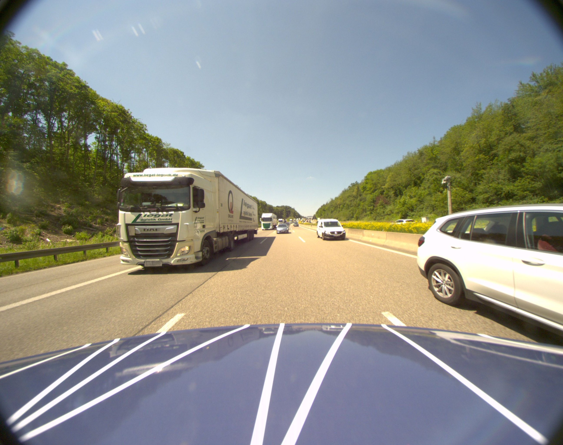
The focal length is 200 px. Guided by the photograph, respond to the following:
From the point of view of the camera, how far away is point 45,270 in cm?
823

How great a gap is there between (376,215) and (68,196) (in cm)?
7977

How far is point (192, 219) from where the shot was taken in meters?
6.60

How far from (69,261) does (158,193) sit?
24.5 feet

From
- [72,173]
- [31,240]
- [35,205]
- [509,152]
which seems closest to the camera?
[31,240]

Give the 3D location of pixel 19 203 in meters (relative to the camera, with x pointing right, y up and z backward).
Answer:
(-28.83, 2.28, -21.65)

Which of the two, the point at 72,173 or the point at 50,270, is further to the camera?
the point at 72,173

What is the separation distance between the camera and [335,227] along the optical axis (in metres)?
17.9

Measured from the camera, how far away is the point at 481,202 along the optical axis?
3555 centimetres

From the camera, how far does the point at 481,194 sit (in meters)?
35.9

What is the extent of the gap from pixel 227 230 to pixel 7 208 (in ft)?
78.5

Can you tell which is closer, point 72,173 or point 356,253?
point 356,253

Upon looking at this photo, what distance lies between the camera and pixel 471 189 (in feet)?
124

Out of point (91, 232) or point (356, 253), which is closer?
point (356, 253)

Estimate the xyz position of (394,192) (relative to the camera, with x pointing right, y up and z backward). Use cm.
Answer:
(4433, 1284, -7803)

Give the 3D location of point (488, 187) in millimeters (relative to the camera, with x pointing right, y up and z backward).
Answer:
(34816, 6244, -33495)

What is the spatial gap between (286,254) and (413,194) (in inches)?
2483

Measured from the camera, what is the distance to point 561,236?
299 centimetres

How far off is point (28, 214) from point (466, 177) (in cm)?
6718

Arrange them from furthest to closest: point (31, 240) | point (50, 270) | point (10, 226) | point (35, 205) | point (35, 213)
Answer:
point (35, 205)
point (35, 213)
point (10, 226)
point (31, 240)
point (50, 270)

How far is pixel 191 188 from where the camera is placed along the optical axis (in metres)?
6.60

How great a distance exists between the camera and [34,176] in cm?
2450

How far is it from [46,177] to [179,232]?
143 feet
